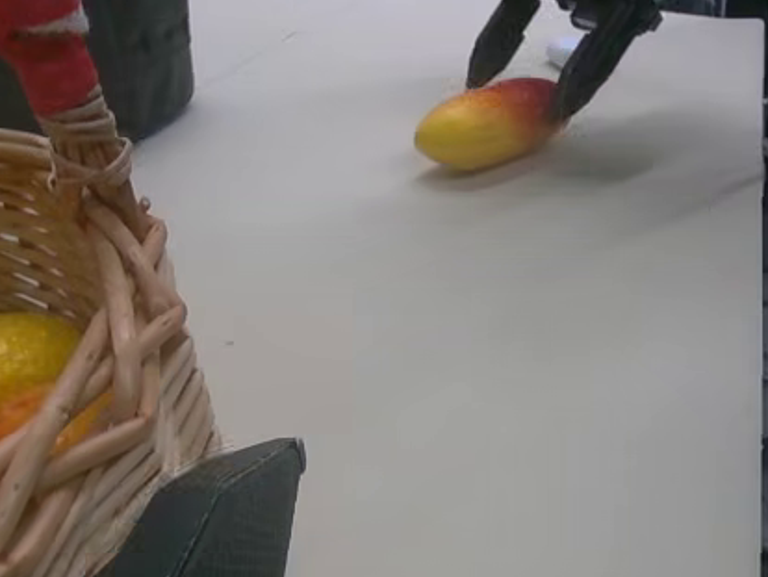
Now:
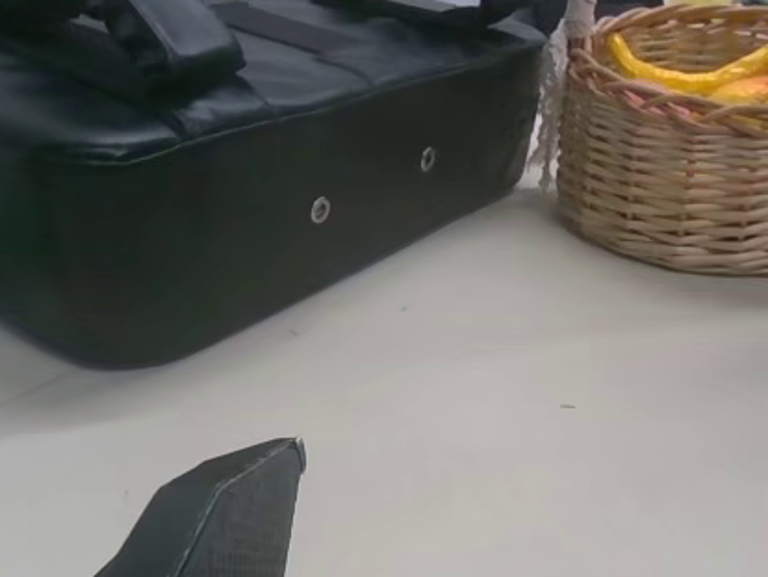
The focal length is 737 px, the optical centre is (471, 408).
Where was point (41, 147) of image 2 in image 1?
out of view
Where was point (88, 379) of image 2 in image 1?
out of view
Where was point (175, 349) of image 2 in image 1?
out of view
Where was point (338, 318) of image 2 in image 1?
out of view
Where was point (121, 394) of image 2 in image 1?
out of view
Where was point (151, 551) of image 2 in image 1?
on the gripper
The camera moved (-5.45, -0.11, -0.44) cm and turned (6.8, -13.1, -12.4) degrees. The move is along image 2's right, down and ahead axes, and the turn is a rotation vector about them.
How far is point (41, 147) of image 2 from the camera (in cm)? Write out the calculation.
Match in image 1: out of view, so can't triangulate
Depth by eye ≈ 25.2 cm
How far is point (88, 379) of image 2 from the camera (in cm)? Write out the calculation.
Match in image 1: out of view, so can't triangulate
Depth by eye ≈ 31.2 cm
